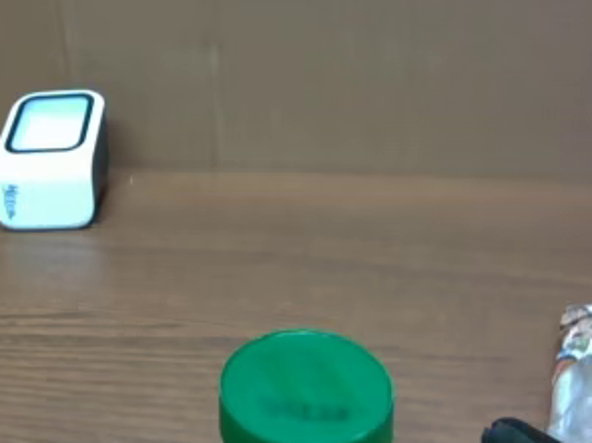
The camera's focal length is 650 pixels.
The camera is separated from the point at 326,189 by 23.6 inches.
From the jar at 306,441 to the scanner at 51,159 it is 14.7 inches.
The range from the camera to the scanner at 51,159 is 20.2 inches.
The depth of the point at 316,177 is 24.5 inches.
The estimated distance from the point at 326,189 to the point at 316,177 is 1.1 inches.
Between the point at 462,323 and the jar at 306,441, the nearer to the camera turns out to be the jar at 306,441.
